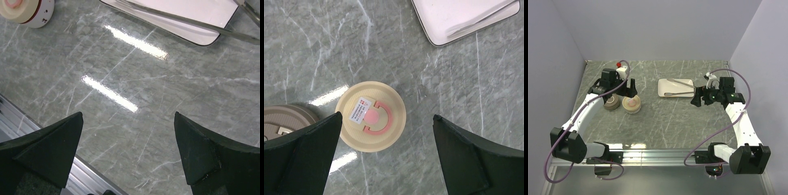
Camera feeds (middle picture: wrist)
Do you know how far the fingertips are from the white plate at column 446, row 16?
~30.4cm
